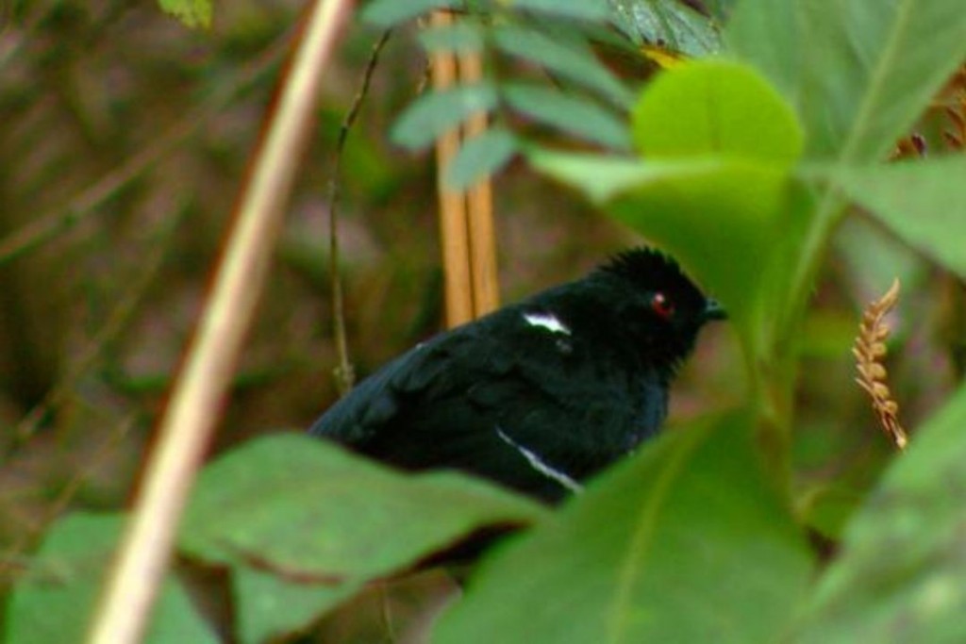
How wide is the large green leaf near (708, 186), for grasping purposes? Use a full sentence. A grasp on the large green leaf near (708, 186) requires a jaw opening of about 5.2 cm.
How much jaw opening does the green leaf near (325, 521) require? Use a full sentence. Side to side, the width of the green leaf near (325, 521) is about 4.4 cm.
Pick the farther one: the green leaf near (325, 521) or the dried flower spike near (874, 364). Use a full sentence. When the green leaf near (325, 521) and the dried flower spike near (874, 364) are compared by camera distance, the farther is the dried flower spike.
